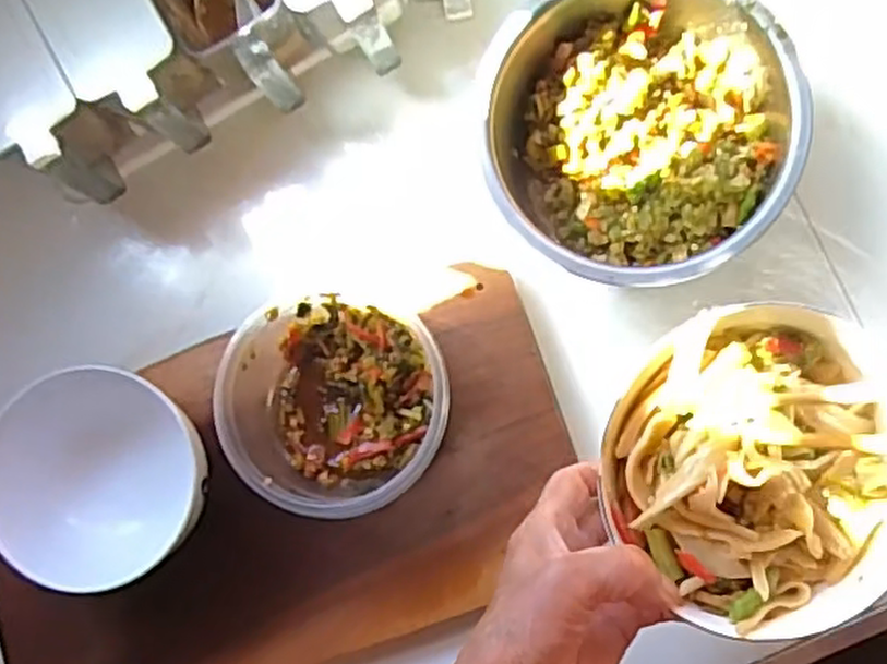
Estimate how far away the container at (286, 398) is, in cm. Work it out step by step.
Edges: (212, 407), (450, 407)
True span: about 14.3 cm
Span in pixels = 450 - 212 = 238 px
Focal length: about 820 px
Depth = focal length * true span / span in pixels = 820 * 14.3 / 238 = 49.3 cm
